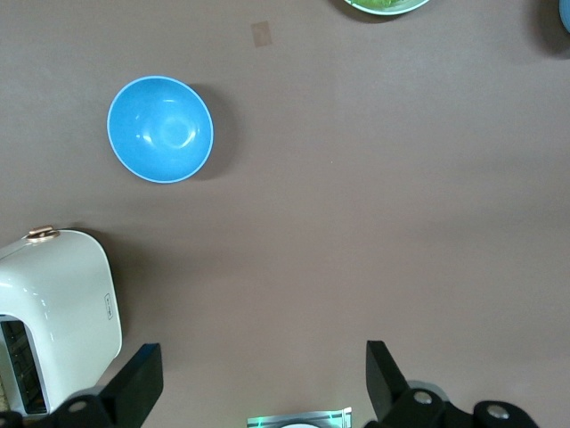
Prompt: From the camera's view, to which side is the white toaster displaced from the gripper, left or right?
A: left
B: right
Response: A

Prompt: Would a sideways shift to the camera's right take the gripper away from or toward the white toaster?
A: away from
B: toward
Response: A

